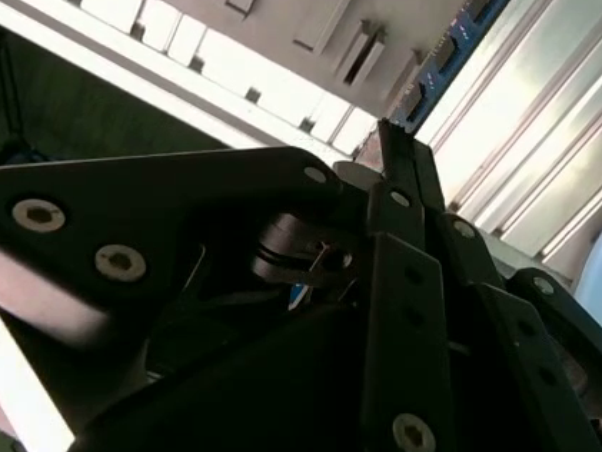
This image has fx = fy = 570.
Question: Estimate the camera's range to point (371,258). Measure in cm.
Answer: 9.5 cm

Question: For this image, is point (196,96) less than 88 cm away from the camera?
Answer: Yes

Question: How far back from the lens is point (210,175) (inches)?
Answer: 3.9 in

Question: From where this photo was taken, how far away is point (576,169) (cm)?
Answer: 36.3 cm

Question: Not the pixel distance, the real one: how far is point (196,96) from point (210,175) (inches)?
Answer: 11.5 in

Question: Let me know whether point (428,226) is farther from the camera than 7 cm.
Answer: Yes

